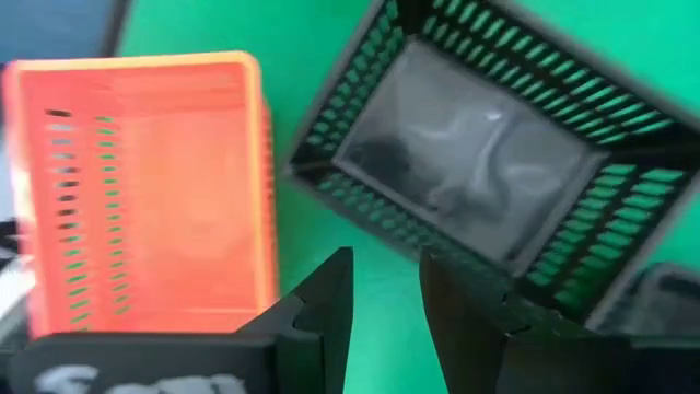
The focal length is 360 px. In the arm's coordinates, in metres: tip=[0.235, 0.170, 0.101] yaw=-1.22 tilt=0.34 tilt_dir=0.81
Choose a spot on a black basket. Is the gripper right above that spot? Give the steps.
Black basket: at (567, 246)
Spot straight below the gripper: (396, 225)
Error right in the image ≈ 0.093 m
Error up in the image ≈ -0.012 m
Image right, in the arm's axes = (cos(yaw), sin(yaw)) = (cos(-1.22), sin(-1.22)) = (0.344, -0.939)
Image up, in the arm's axes = (-sin(yaw), cos(yaw)) = (0.939, 0.344)
Move = error right * image right + error up * image up = 0.093 * (0.344, -0.939) + (-0.012) * (0.939, 0.344) = (0.021, -0.091) m
New position = tip + move = (0.235, 0.170) + (0.021, -0.091) = (0.256, 0.079) m
Distance to move = sqrt(0.021^2 + (-0.091)^2) = 0.093 m
Lined up (within 0.02 m)? 0.093 >= 0.02, so no
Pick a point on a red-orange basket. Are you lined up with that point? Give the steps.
Red-orange basket: at (139, 130)
Spot straight below the gripper: (396, 225)
Error right in the image ≈ -0.163 m
Error up in the image ≈ 0.056 m
Image right, in the arm's axes = (cos(yaw), sin(yaw)) = (cos(-1.22), sin(-1.22)) = (0.344, -0.939)
Image up, in the arm's axes = (-sin(yaw), cos(yaw)) = (0.939, 0.344)
Move = error right * image right + error up * image up = -0.163 * (0.344, -0.939) + 0.056 * (0.939, 0.344) = (-0.003, 0.172) m
New position = tip + move = (0.235, 0.170) + (-0.003, 0.172) = (0.232, 0.342) m
Distance to move = sqrt((-0.003)^2 + 0.172^2) = 0.172 m
Lined up (within 0.02 m)? 0.172 >= 0.02, so no
